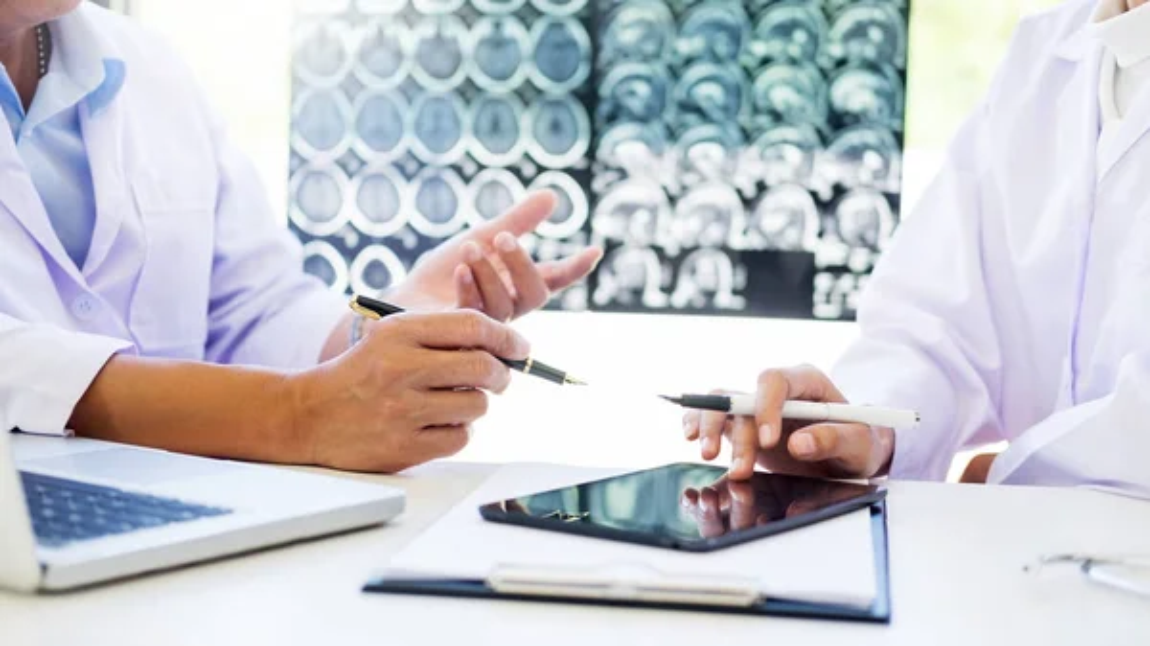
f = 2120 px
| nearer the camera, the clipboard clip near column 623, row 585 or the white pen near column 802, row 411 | the clipboard clip |
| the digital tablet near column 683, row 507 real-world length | 20.1 cm |
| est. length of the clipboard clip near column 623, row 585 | 11.8 cm |
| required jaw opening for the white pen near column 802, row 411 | 1.0 cm |
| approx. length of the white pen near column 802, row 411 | 14.7 cm |
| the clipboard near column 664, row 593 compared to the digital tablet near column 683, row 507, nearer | the clipboard |
